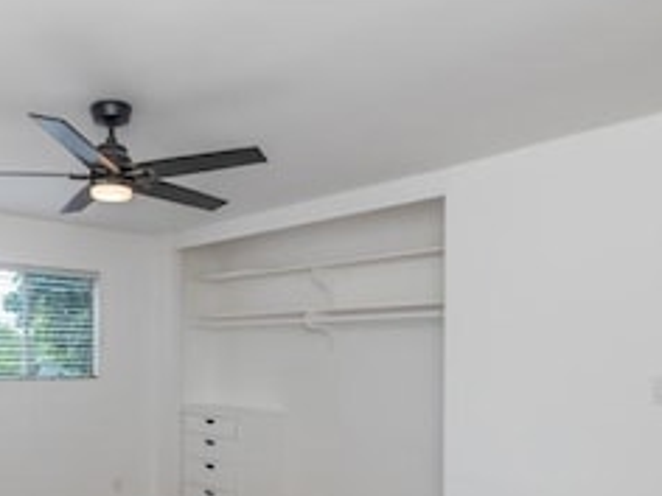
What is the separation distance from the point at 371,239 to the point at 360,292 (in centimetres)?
38

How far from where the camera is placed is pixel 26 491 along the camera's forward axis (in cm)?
414

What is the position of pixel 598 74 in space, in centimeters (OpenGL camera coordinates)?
(89, 58, -277)

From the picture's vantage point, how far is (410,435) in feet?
14.7

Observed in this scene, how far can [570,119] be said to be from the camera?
10.6ft

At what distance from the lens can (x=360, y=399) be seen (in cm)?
475

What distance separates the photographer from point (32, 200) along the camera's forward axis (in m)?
3.93

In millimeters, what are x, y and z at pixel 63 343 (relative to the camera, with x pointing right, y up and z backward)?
(-2078, -731, -4656)

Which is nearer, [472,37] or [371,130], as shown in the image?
[472,37]

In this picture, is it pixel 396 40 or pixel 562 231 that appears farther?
pixel 562 231

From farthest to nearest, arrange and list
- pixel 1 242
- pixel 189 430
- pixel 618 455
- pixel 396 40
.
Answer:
pixel 189 430 → pixel 1 242 → pixel 618 455 → pixel 396 40

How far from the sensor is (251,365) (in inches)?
212

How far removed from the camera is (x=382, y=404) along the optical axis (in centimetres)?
464

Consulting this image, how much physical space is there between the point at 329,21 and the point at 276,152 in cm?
124

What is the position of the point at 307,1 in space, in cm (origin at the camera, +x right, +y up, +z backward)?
(-11, 69, -206)

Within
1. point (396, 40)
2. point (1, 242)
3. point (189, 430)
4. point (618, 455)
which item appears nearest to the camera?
point (396, 40)

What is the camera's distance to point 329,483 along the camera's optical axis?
4795mm

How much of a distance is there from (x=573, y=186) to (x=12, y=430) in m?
3.70

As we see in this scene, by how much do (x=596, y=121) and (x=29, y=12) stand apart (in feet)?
7.88

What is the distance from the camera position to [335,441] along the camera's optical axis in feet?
15.8

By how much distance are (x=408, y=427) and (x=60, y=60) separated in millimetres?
3289

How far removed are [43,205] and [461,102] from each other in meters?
2.65
